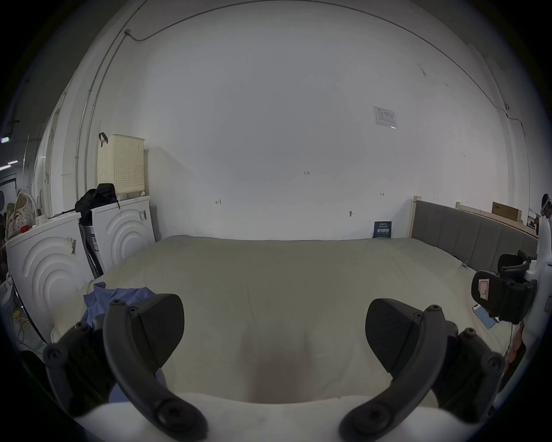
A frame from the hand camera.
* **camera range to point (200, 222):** 46.1 inches
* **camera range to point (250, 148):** 40.9 inches
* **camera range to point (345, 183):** 42.1 inches
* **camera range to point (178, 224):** 46.7 inches
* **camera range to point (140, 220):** 36.6 inches
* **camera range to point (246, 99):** 37.1 inches
